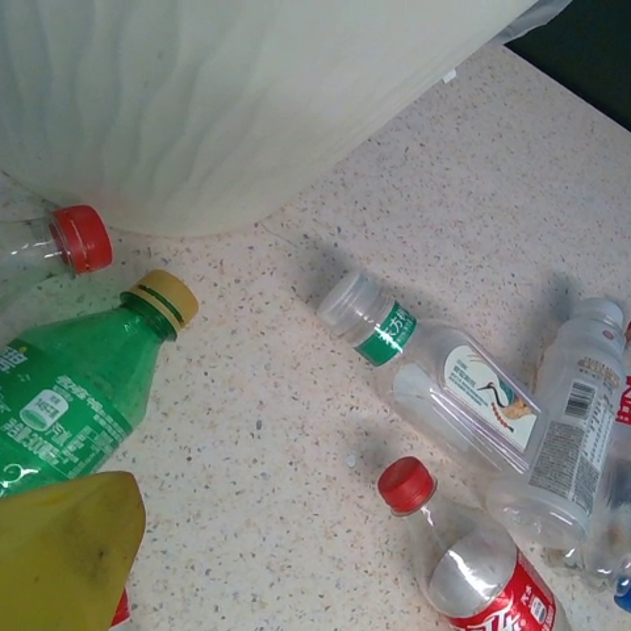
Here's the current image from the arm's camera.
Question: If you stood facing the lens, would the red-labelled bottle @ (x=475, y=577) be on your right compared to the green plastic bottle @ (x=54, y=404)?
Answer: No

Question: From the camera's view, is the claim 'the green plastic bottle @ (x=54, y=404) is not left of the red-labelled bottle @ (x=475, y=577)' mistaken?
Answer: Yes

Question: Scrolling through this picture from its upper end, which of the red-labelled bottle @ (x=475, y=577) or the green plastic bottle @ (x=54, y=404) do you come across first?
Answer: The green plastic bottle

